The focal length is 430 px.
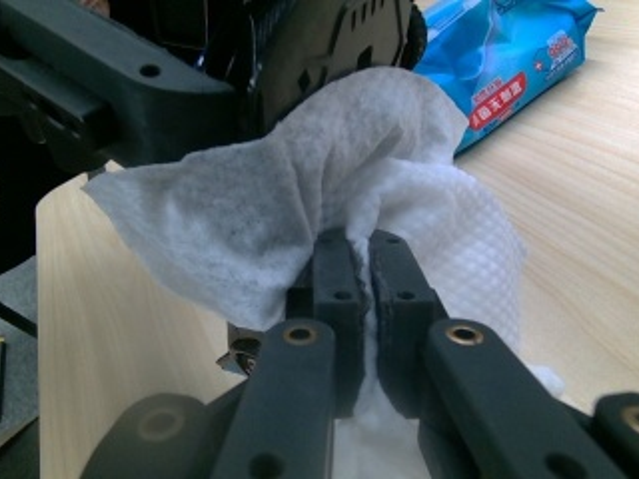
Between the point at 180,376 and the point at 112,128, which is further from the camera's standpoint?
the point at 180,376

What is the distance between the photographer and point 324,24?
0.343 ft

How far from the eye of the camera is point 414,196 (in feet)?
0.401

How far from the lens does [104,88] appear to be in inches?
2.53

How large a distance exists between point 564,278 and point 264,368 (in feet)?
0.657

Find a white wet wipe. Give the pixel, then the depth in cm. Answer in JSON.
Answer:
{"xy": [324, 212], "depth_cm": 11.0}

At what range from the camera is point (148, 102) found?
63 millimetres

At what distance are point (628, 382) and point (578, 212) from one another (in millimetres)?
99

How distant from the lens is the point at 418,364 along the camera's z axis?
79 millimetres

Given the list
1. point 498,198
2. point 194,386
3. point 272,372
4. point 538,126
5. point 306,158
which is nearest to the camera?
point 272,372

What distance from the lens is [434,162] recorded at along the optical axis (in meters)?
0.138

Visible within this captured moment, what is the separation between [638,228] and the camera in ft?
0.729

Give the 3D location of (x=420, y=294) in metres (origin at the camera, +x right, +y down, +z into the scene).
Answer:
(0.018, 0.010, 0.080)

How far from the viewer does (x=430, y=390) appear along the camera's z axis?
0.073 m

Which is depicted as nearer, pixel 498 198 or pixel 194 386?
pixel 194 386

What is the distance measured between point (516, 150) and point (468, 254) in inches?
7.66

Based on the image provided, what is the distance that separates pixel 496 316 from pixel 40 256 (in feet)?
1.283

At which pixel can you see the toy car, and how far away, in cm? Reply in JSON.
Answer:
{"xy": [334, 40], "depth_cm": 11.2}

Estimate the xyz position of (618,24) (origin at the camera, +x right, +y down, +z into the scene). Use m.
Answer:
(0.245, -0.177, 0.356)
